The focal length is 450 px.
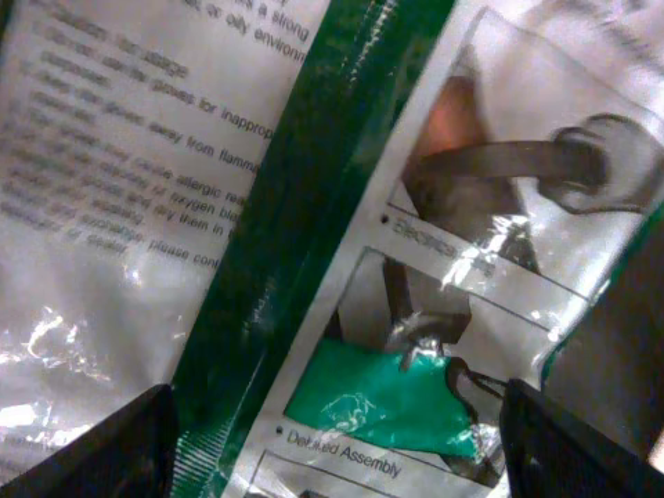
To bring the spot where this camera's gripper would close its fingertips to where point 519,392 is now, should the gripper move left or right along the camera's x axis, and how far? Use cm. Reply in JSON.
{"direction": "right", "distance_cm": 3.6}

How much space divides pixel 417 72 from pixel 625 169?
4.5cm

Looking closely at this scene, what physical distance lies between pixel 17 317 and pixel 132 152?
0.038 metres

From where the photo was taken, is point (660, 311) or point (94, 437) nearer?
point (94, 437)

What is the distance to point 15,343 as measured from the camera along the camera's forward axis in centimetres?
8.6

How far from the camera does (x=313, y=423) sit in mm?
89

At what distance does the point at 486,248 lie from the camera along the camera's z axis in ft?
0.278

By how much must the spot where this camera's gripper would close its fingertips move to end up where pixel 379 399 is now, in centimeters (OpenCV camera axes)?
(0.8, -0.4, -0.7)

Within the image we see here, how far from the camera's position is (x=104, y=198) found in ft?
0.270

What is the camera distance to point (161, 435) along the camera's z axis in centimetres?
8.8

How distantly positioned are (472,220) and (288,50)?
0.045m

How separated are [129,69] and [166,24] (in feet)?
0.034

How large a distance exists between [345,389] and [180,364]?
33mm

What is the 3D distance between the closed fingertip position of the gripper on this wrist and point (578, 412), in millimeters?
56

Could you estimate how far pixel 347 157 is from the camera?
0.269ft

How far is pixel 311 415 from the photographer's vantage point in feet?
0.290

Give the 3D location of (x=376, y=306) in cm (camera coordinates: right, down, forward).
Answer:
(0.9, 1.1, 8.6)

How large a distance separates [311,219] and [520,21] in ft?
0.170

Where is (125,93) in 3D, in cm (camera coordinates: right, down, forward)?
(-3.6, -2.7, 7.9)

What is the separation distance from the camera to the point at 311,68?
3.13 inches

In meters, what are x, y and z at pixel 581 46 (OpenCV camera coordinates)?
(0.046, -0.037, 0.080)

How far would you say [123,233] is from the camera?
83mm
